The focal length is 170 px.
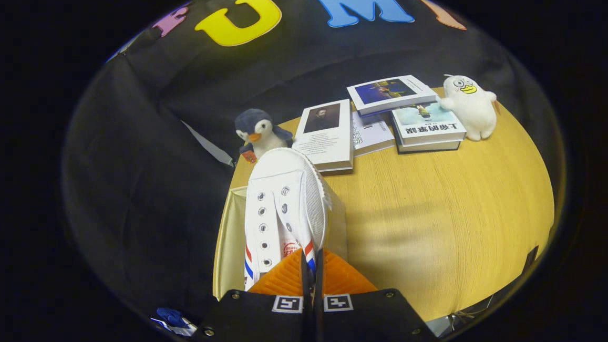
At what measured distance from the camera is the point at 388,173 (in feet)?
1.237

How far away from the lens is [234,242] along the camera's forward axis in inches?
11.60

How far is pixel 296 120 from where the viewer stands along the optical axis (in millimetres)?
736

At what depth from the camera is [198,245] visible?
75.3 centimetres

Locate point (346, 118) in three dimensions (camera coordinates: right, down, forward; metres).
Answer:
(0.119, -0.172, 0.463)

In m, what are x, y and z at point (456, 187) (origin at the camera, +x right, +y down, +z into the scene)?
(0.334, 0.034, 0.267)

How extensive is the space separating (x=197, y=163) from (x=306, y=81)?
30.53 inches

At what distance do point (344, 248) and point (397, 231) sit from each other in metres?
0.116

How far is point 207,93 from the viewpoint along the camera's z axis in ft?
2.240

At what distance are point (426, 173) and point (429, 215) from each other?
0.112 metres

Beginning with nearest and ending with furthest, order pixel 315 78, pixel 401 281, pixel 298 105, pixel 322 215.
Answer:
pixel 322 215, pixel 401 281, pixel 315 78, pixel 298 105

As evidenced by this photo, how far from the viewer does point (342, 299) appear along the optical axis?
0.057 m

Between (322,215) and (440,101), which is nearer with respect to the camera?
(322,215)

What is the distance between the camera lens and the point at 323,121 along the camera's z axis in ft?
1.660

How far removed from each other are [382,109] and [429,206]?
304 millimetres

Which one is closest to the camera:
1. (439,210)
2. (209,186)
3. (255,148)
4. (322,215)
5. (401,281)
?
(322,215)

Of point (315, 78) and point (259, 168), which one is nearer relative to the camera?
point (259, 168)

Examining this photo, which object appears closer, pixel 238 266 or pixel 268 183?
pixel 268 183

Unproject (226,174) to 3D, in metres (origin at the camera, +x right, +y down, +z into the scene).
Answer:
(-0.514, 0.016, 1.062)

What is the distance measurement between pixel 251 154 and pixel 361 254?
18.69 inches

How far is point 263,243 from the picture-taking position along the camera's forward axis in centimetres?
13.6

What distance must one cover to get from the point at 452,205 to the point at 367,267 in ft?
0.776

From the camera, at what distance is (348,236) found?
0.343m
